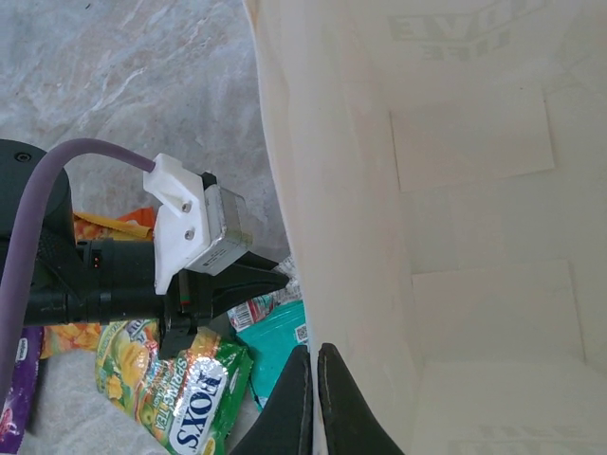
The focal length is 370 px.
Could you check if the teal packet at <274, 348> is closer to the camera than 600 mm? Yep
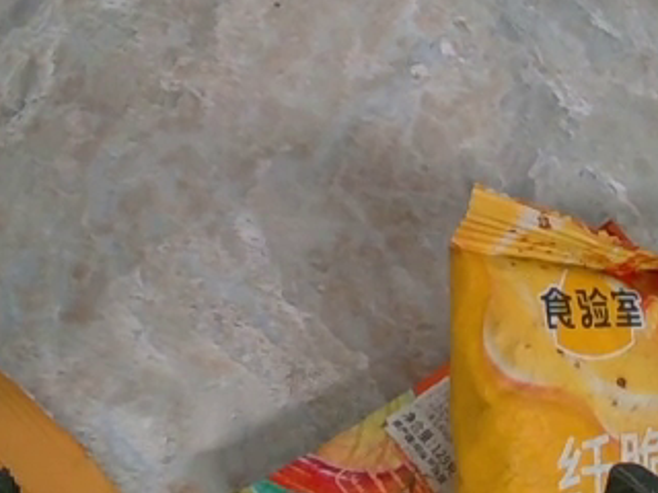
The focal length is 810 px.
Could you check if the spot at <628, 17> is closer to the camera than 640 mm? Yep
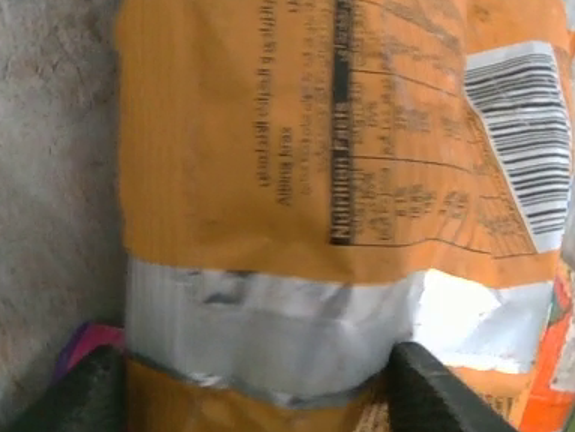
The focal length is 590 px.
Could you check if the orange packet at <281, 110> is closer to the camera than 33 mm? Nope
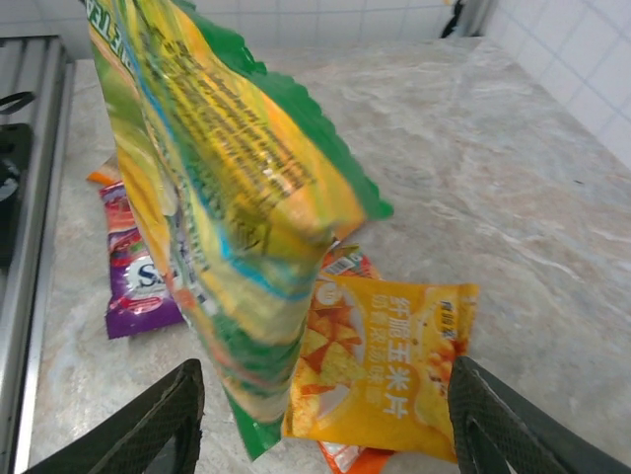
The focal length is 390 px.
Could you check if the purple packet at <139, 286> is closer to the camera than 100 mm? Nope
